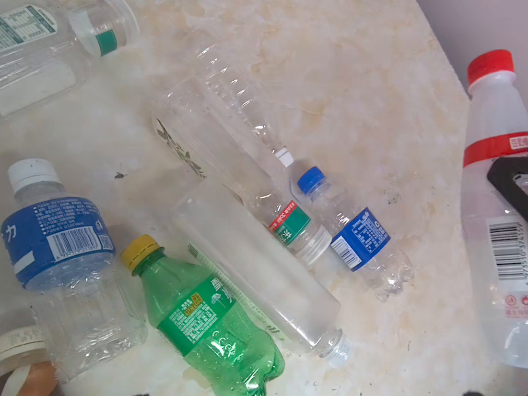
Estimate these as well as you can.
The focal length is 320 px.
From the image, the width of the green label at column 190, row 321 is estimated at 3 centimetres.
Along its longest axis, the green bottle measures 16 centimetres.
